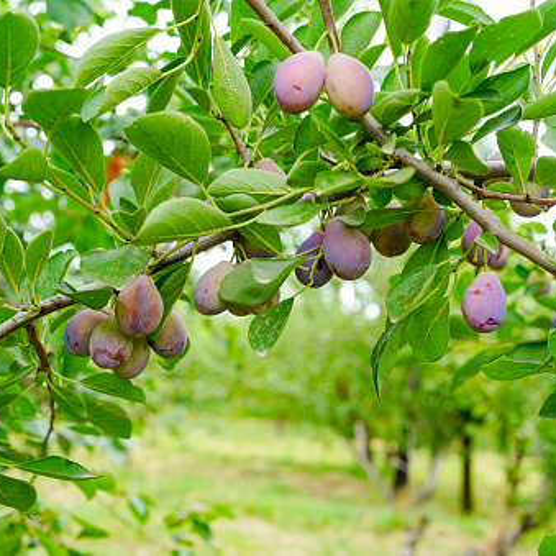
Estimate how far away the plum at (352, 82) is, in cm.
50.9
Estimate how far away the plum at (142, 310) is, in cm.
58.6
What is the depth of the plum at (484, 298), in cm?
62.6
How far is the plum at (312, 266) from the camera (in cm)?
64.5
